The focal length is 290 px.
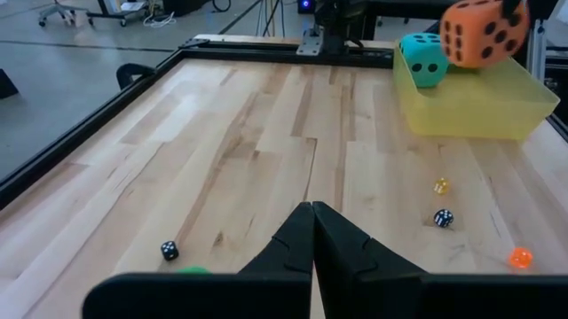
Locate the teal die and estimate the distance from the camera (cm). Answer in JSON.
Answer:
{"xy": [424, 60], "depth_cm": 51.4}

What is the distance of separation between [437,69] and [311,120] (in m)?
0.26

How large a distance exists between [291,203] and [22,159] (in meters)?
2.31

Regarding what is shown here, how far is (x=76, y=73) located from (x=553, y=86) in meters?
3.60

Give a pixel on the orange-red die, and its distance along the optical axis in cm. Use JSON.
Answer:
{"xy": [485, 32], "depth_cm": 38.4}

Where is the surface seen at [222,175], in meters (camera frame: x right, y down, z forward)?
(-0.085, 0.018, 0.383)

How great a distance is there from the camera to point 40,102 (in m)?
2.44

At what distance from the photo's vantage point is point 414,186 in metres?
0.36

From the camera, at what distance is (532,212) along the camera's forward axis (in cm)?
32.5

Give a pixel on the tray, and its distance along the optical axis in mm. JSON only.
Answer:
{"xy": [469, 101], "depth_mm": 392}

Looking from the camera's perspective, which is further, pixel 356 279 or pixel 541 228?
pixel 541 228

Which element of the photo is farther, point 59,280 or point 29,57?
point 29,57

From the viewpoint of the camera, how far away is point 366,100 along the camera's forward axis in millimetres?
528

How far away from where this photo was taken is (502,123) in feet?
1.34

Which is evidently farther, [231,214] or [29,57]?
[29,57]

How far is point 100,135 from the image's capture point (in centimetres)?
46.1

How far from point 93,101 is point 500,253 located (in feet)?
9.52

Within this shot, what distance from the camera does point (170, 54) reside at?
0.68m

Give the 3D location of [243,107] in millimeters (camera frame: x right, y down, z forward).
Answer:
(-77, -99, 519)

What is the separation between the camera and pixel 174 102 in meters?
0.54
